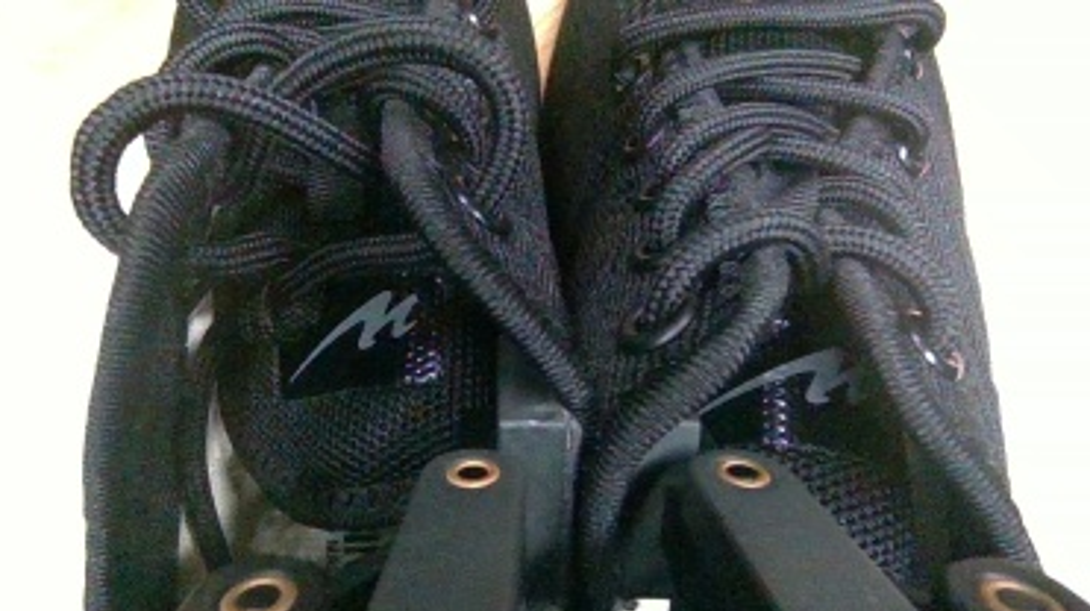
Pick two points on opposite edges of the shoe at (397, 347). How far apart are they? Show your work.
Real size ≈ 6.2 cm
Opposite edges: (100, 351), (567, 346)
Size in pixels = √((567 − 100)² + (351 − 346)²) = 467 px
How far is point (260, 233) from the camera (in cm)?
9.6
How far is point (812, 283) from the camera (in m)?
0.09
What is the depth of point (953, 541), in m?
0.08
